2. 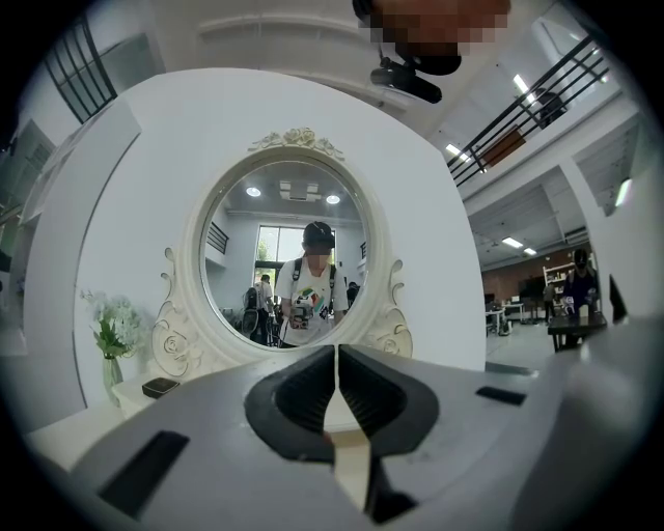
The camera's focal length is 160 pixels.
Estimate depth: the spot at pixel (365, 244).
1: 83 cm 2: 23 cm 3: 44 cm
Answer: 3
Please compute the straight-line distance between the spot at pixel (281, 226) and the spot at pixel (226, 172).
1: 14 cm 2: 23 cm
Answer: 2
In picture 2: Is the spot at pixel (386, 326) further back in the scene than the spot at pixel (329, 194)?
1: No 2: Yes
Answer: 1
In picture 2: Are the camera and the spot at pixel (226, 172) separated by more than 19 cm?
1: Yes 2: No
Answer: 1
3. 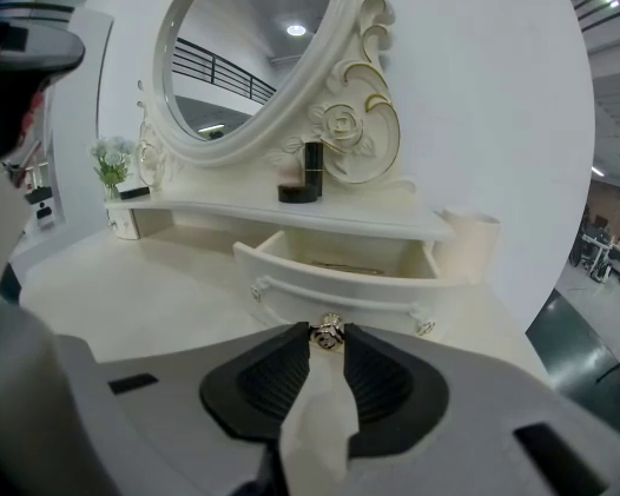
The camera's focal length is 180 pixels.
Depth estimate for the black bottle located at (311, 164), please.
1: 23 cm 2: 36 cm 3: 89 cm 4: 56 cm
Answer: 1
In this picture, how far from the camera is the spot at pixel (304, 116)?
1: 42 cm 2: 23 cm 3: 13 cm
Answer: 2
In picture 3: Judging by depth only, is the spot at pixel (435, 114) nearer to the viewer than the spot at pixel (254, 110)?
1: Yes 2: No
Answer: 1
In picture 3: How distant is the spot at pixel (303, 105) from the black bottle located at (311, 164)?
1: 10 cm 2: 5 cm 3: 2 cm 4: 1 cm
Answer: 1
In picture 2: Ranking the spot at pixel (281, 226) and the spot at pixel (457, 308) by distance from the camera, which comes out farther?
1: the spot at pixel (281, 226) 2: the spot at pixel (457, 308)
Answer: 2
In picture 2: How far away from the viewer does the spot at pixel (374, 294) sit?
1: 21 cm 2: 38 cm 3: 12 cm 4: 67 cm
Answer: 2
